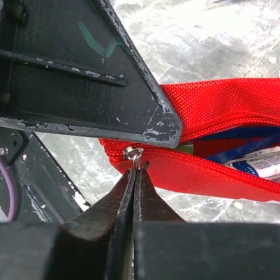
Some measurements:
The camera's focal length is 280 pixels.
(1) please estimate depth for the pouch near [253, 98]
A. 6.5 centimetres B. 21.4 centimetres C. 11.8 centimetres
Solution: C
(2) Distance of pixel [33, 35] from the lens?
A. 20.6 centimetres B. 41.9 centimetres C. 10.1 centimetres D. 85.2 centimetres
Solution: C
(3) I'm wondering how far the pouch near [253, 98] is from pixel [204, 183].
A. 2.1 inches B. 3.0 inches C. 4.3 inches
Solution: A
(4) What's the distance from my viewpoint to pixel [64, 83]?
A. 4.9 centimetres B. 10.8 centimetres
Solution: B
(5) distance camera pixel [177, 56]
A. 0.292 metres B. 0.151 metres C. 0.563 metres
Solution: A
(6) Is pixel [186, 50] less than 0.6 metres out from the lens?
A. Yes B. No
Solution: A
